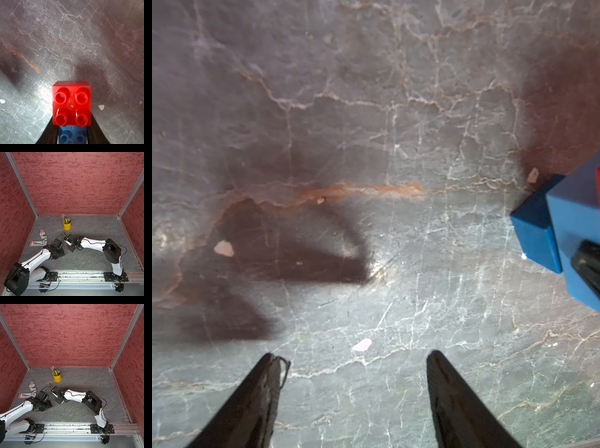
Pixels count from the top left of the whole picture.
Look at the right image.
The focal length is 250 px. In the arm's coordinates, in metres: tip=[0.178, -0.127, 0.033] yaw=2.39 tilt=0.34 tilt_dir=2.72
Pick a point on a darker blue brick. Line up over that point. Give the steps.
Darker blue brick: pixel (535, 228)
Spot straight below the gripper: (336, 321)
Offset right in the picture ≈ 0.092 m
Offset up in the picture ≈ 0.037 m
Picture right, in the arm's axes = (cos(yaw), sin(yaw)) = (cos(2.39), sin(2.39)) = (-0.731, 0.683)
Picture up, in the arm's axes = (-sin(yaw), cos(yaw)) = (-0.683, -0.731)
Move = offset right × picture right + offset up × picture up = 0.092 × (-0.731, 0.683) + 0.037 × (-0.683, -0.731) = (-0.093, 0.036) m
Target = tip + move = (0.178, -0.127) + (-0.093, 0.036) = (0.085, -0.091) m
Length of the move = √((-0.093)² + 0.036²) = 0.100 m
Lined up already (within 0.02 m)? 0.100 ≥ 0.02, so no
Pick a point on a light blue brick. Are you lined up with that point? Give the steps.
Light blue brick: pixel (574, 231)
Spot straight below the gripper: (336, 321)
Offset right in the picture ≈ 0.090 m
Offset up in the picture ≈ 0.042 m
Picture right, in the arm's axes = (cos(yaw), sin(yaw)) = (cos(2.39), sin(2.39)) = (-0.731, 0.683)
Picture up, in the arm's axes = (-sin(yaw), cos(yaw)) = (-0.683, -0.731)
Move = offset right × picture right + offset up × picture up = 0.090 × (-0.731, 0.683) + 0.042 × (-0.683, -0.731) = (-0.094, 0.031) m
Target = tip + move = (0.178, -0.127) + (-0.094, 0.031) = (0.084, -0.096) m
Length of the move = √((-0.094)² + 0.031²) = 0.099 m
Lined up (within 0.02 m)? 0.099 ≥ 0.02, so no
